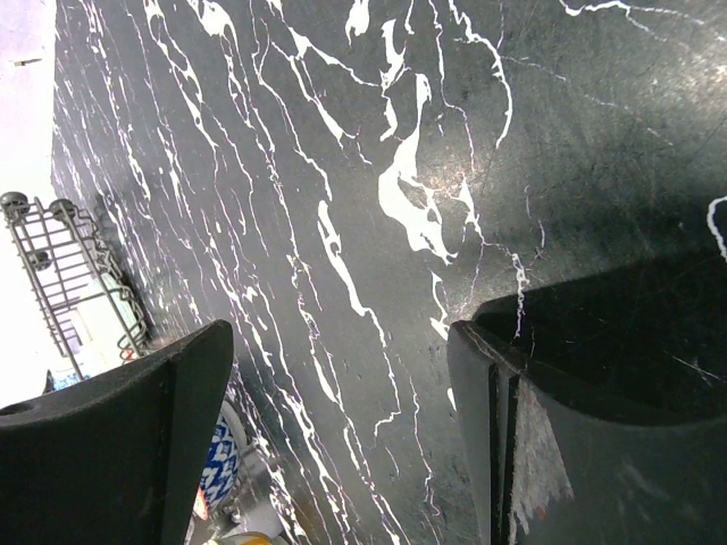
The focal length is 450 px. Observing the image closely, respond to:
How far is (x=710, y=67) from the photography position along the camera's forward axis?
8.2 cm

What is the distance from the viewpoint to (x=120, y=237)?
524mm

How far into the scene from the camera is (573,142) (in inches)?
4.12

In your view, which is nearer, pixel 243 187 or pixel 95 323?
pixel 243 187

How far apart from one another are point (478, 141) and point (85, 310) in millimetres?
632

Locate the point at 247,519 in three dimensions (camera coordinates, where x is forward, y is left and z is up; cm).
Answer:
(51.8, 13.7, -28.4)

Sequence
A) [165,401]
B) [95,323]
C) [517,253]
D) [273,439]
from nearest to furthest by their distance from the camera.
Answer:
[165,401], [517,253], [273,439], [95,323]

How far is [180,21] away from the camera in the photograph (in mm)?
232

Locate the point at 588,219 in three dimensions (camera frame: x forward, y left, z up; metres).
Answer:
(0.108, -0.055, 0.014)

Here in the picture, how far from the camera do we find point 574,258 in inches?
4.49

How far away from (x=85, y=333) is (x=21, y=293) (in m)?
0.28

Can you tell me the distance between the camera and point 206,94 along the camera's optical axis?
0.782ft

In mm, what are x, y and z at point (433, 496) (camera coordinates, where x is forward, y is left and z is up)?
(202, -31, -100)

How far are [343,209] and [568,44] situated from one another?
101 millimetres

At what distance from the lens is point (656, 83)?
0.09m

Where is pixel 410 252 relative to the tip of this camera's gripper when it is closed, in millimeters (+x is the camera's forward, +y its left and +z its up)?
(10, -25, 25)

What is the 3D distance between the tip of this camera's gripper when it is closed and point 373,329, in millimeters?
46

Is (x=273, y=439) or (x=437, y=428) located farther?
(x=273, y=439)

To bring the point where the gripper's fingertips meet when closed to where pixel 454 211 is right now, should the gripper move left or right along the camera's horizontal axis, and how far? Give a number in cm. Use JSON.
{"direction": "right", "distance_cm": 3.6}

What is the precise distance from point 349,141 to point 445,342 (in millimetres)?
81

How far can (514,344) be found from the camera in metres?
0.14

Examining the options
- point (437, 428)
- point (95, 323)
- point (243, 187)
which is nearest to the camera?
point (437, 428)

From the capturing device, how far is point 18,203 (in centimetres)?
50.5

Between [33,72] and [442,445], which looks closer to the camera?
[442,445]

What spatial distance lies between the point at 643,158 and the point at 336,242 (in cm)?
12.1

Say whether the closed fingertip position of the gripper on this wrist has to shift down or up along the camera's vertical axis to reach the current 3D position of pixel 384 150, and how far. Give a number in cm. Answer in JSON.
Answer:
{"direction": "up", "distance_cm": 6.0}

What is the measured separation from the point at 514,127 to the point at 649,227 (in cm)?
4.0
